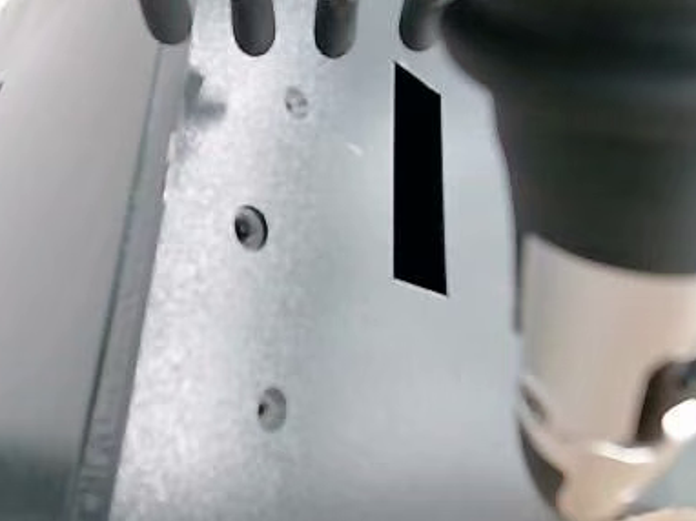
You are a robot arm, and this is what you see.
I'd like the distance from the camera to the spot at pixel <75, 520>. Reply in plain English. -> The spot at pixel <75, 520> appears at a camera distance of 13.1cm.
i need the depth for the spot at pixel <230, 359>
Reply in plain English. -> Relative to the camera, the spot at pixel <230, 359> sits at a depth of 15.5cm.
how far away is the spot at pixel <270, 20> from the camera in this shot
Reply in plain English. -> From the viewpoint of this photo, the spot at pixel <270, 20> is 15.5cm away.
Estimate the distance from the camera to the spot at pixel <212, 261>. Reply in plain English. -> Along the camera's viewing axis, the spot at pixel <212, 261> is 15.7cm out.
